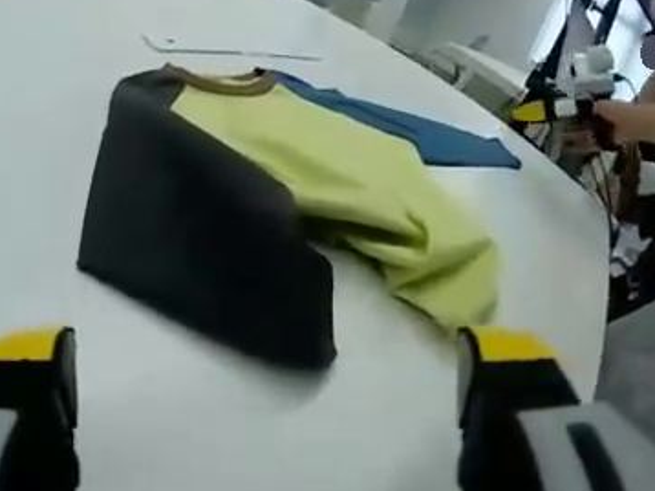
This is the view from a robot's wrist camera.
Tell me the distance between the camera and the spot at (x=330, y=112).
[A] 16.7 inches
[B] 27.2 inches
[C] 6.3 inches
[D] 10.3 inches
A
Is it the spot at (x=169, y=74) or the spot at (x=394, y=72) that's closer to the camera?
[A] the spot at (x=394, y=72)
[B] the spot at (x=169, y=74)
B
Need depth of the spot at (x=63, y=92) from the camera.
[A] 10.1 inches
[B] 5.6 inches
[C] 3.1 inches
A
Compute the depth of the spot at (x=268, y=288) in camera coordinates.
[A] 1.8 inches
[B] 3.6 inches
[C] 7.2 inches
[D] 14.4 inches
C
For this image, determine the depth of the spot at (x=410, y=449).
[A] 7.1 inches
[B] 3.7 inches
A
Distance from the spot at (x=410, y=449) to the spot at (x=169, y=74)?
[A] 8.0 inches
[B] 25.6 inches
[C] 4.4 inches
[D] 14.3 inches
D
